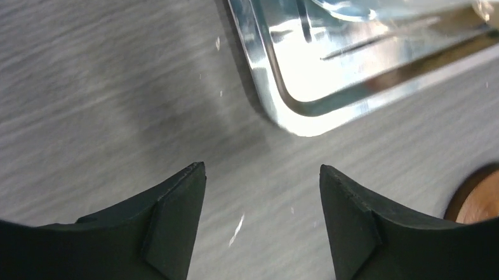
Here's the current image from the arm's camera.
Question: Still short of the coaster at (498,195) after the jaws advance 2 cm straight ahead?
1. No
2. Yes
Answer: 2.

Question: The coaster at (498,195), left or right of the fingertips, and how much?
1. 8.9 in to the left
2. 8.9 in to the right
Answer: 2.

